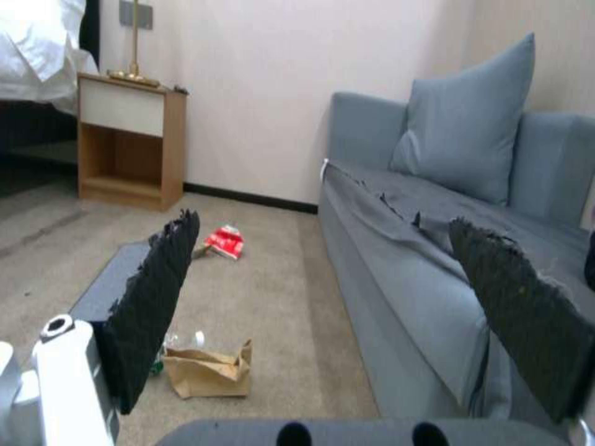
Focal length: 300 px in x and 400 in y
Does this frame include the carpet? Return JSON.
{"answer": true}
Point to a brown paper bag, then give the depth in feet. Return JSON.
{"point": [207, 372], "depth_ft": 2.0}
Give the pixel coordinates of a red packet. Return JSON.
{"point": [225, 242]}
Give me the depth of the spot at pixel [262, 213]. I need it in feet. Return JSON.
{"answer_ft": 5.7}
